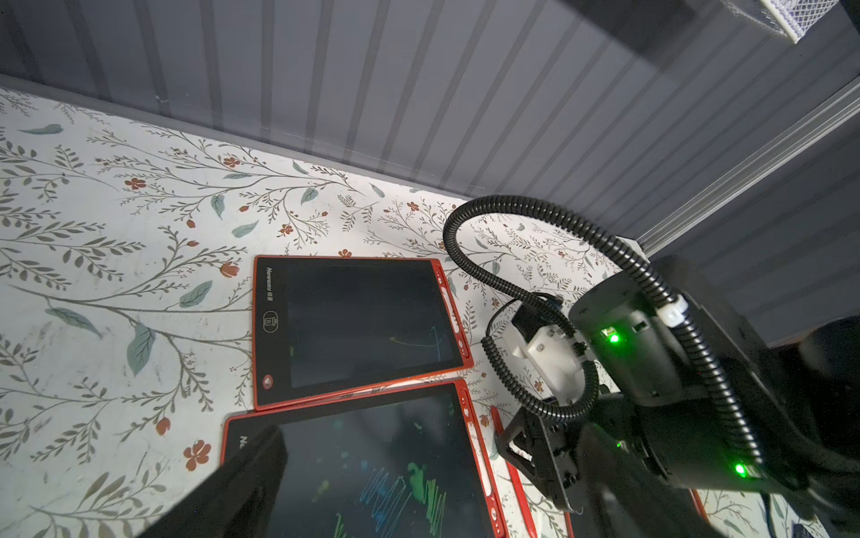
the tablet at 356,322 width: 14.1 cm
camera-to-red stylus at 494,411 distance: 32.9 cm
the tablet at 356,322 depth from viewpoint: 31.8 cm
the tablet at 356,322 real-world length: 22.3 cm
